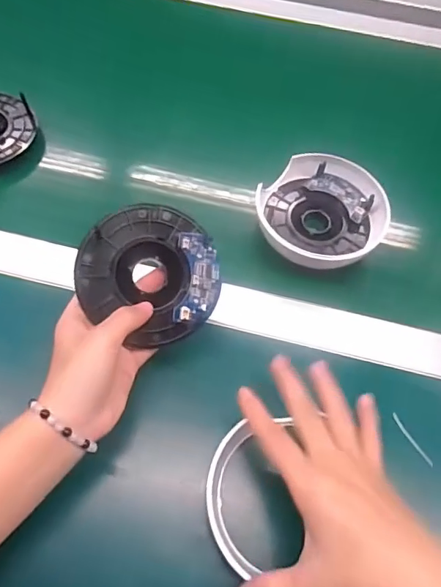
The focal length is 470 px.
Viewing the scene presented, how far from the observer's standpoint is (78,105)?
1140mm

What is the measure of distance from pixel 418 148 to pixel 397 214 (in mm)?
156

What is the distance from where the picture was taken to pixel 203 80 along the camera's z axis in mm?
1142

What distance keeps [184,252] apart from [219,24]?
93.4 centimetres

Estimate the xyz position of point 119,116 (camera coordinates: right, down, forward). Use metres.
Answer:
(-0.252, -0.444, 1.173)

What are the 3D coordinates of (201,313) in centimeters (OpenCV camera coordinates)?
(-1.4, 1.5, 34.4)

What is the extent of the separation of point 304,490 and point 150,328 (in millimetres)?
153

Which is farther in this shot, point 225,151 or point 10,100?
point 225,151

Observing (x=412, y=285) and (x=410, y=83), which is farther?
(x=412, y=285)

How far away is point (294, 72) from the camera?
112.4 cm

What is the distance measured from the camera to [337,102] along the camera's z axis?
1114 mm

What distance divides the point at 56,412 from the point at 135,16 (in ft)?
3.370

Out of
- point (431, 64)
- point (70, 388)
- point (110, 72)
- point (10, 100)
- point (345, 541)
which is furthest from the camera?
point (110, 72)

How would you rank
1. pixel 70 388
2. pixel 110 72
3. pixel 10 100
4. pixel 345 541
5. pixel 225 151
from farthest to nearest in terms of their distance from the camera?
pixel 225 151 > pixel 110 72 > pixel 10 100 > pixel 70 388 > pixel 345 541

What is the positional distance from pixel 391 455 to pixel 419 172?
31.17 inches

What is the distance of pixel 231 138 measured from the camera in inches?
47.82

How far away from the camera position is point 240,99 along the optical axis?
1.166 metres

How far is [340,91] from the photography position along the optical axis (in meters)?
1.103

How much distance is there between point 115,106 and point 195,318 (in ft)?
3.199

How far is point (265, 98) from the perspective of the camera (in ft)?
3.814

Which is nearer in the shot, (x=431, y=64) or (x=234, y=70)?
(x=431, y=64)

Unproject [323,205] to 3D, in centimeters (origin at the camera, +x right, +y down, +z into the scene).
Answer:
(9.9, -8.5, 45.2)

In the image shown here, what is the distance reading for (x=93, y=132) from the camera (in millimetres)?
1185
